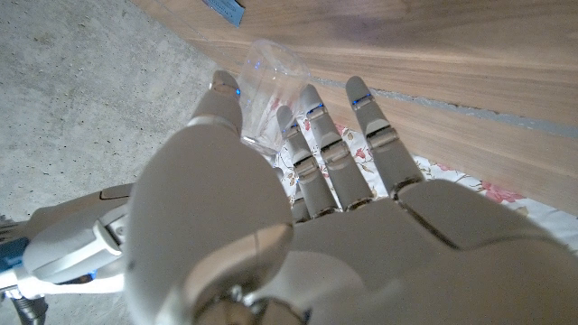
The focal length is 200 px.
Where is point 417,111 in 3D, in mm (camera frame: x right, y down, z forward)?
(168, -65, 253)

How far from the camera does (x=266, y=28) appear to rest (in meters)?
0.260

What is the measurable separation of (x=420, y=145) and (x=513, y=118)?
208mm

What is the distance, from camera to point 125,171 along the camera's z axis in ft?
2.267

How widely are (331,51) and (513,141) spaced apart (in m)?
0.204

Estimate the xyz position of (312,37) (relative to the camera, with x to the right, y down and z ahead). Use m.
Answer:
(0.031, -0.132, 0.221)

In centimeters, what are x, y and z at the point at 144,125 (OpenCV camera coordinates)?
(-46.7, -13.1, 67.1)

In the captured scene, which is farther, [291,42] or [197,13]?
[197,13]

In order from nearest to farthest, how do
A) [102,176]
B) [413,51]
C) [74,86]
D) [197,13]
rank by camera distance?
1. [413,51]
2. [197,13]
3. [74,86]
4. [102,176]

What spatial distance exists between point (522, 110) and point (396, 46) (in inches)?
4.26

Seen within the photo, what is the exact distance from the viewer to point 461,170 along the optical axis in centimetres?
37.5

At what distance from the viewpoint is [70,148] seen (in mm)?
583

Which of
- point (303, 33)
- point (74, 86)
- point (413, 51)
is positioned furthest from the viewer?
point (74, 86)

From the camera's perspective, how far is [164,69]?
64.5 cm

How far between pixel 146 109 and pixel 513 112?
81.8 centimetres

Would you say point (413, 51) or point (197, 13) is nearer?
point (413, 51)

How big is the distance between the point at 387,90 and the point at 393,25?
0.350ft

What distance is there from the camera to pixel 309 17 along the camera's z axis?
192 millimetres

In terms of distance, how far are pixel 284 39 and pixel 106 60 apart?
23.23 inches

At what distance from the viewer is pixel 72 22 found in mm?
497

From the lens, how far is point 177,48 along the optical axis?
0.645 metres

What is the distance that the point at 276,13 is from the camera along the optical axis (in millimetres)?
216
